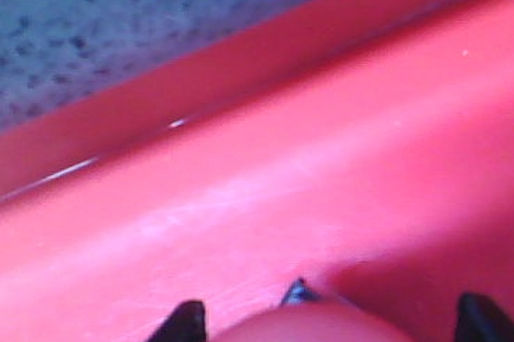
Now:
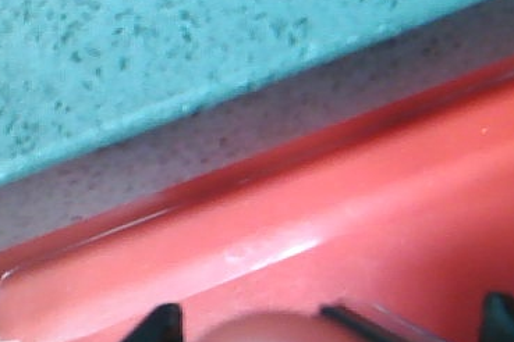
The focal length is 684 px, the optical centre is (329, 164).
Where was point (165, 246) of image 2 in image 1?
[65, 217]
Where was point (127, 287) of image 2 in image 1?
[19, 270]
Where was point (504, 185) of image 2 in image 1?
[494, 122]
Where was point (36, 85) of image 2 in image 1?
out of view
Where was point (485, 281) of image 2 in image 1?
[472, 244]
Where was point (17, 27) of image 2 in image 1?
out of view
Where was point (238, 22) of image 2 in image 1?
out of view
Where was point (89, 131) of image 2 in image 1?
out of view
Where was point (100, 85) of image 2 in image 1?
out of view
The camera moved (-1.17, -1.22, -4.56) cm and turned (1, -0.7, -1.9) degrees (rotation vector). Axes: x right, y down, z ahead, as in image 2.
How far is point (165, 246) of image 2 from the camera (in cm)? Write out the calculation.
In image 1: (65, 217)
Lens distortion: small
Corrected for the turn = (65, 217) rotated by (-1, 0.7, 1.9) degrees = (72, 220)
Disparity in x = 72 - 165 = -93 px
Pixels from centre = 72 - 329 = -257 px
Depth = (focal length * move right - pixels from centre * move ahead) / disparity = (684 * (-1.17) - (-257) * (-4.56)) / (-93) = (-800.28 - 1171.92) / (-93) = -1972.2 / (-93) = 21.2 cm
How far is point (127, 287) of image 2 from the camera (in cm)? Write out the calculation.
In image 1: (19, 270)
Lens distortion: small
Corrected for the turn = (19, 270) rotated by (-1, 0.7, 1.9) degrees = (25, 271)
Disparity in x = 25 - 127 = -102 px
Pixels from centre = 25 - 329 = -304 px
Depth = (focal length * move right - pixels from centre * move ahead) / disparity = (684 * (-1.17) - (-304) * (-4.56)) / (-102) = (-800.28 - 1386.24) / (-102) = -2186.52 / (-102) = 21.4 cm
